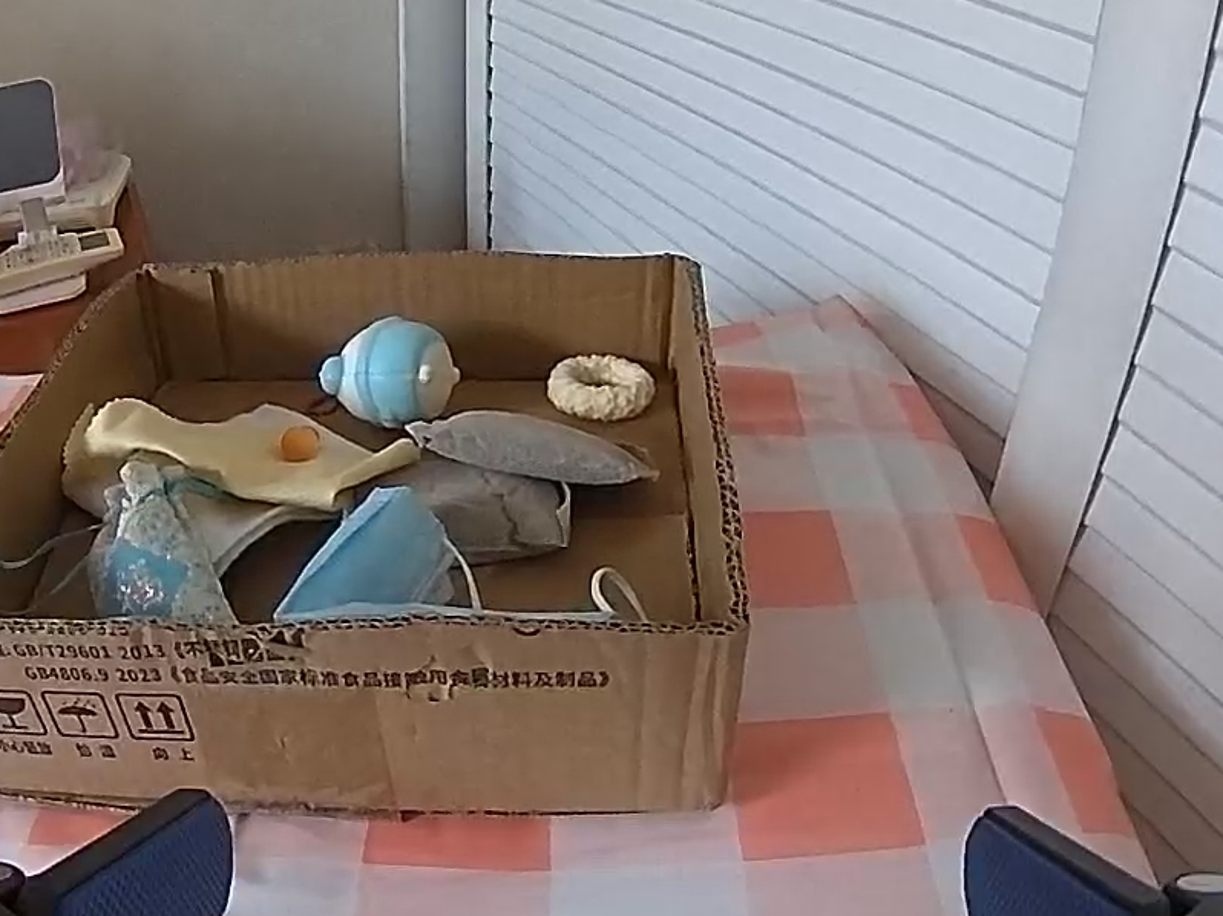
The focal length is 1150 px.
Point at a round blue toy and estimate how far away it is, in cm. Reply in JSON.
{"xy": [397, 374], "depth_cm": 43.7}
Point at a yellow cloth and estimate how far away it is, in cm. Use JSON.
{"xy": [236, 457], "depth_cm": 38.5}
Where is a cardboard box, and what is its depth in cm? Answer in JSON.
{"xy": [40, 699], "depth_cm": 29.0}
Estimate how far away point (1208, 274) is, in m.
0.346
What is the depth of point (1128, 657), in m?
0.427
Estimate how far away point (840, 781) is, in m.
0.339
